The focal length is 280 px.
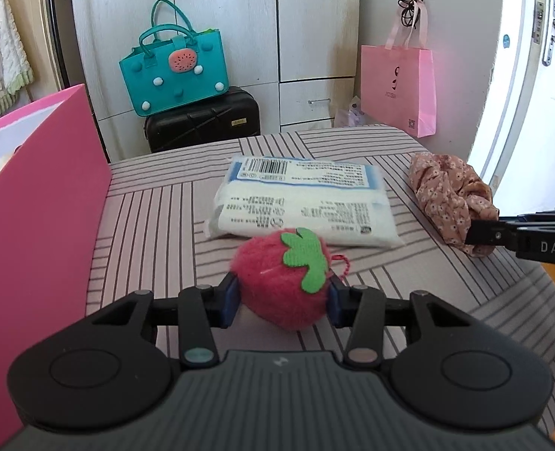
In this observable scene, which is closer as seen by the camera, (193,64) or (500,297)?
(500,297)

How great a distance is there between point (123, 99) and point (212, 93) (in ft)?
1.120

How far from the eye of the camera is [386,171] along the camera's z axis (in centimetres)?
25.8

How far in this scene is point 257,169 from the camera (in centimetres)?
22.4

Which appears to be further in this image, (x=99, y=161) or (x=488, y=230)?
(x=99, y=161)

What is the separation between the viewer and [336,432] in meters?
0.039

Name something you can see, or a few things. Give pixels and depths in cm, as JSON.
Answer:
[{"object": "striped table", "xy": [146, 218], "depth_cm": 21.4}, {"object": "pink bag", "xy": [398, 88], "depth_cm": 68.4}, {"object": "white soft packet", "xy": [303, 203], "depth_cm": 19.4}, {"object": "black suitcase", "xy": [202, 119], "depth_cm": 71.7}, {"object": "scrunchie", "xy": [449, 200], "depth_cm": 17.8}, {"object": "fuzzy red strawberry plush", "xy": [283, 274], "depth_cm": 11.8}]

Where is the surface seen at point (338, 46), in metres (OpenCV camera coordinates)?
(0.234, -0.678, 0.889)

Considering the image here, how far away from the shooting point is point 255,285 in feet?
0.393

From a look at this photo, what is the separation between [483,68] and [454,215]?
566 millimetres

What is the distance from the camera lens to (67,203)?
0.501ft

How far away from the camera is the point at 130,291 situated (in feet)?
0.537

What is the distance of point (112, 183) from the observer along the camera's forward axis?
0.824 feet

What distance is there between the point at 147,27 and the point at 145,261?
0.846 m

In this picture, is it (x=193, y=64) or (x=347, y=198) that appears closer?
(x=347, y=198)

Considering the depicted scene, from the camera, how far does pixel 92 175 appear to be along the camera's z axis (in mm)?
205

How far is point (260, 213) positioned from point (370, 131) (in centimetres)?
22.1

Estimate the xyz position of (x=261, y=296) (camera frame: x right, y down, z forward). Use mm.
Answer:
(-7, 31, 119)
